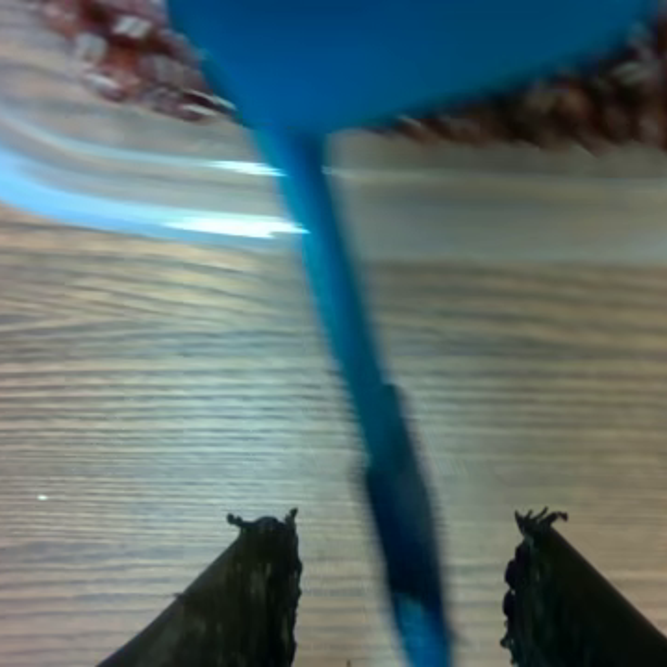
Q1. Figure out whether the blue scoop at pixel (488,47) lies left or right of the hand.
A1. right

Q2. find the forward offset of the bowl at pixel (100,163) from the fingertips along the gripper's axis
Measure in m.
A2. 0.020 metres

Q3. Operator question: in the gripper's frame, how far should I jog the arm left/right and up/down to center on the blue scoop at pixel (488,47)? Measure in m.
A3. 0.012 metres right, 0.073 metres up

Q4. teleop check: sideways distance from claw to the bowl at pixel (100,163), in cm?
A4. 4.7 centimetres left

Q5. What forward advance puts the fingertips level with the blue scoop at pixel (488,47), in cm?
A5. 3.8 centimetres

